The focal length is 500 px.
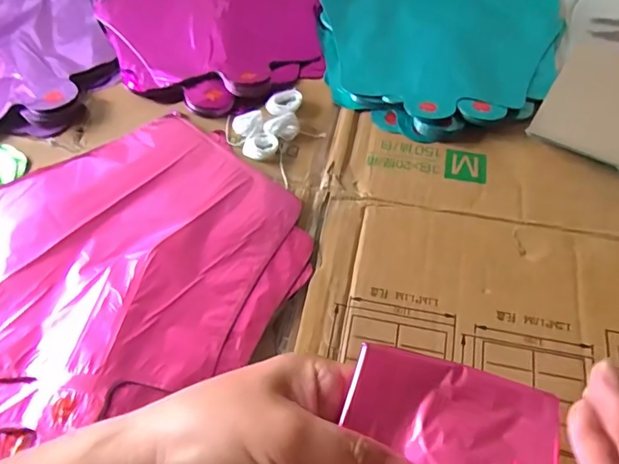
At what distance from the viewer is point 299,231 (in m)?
0.378

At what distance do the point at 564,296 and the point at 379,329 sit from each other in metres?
0.133

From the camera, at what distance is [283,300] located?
0.352m

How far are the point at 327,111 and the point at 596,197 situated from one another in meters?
0.236

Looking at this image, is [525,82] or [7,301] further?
[525,82]

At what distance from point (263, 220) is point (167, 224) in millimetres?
73

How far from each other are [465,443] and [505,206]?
0.750 ft

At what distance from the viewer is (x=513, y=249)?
36.8 cm

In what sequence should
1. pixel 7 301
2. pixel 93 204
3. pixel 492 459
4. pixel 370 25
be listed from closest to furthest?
pixel 492 459
pixel 7 301
pixel 93 204
pixel 370 25

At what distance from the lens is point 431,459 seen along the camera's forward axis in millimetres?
207

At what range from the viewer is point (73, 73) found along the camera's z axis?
0.477 m

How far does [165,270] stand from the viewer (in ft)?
1.167

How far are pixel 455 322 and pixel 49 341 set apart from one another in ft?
0.892

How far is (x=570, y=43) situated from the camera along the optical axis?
19.52 inches

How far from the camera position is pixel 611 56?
48.5 centimetres

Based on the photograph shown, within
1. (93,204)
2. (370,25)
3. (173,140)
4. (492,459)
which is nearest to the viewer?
(492,459)

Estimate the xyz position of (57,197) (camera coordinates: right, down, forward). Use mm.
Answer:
(-201, -28, 396)

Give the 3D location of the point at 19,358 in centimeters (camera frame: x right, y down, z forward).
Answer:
(-18.8, 8.2, 32.2)

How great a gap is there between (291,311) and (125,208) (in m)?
0.156

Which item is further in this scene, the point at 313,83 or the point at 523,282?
the point at 313,83

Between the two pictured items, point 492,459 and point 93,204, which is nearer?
point 492,459

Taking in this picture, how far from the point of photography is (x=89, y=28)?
0.526 meters

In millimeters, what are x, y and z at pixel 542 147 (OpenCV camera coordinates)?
(199, -72, 424)
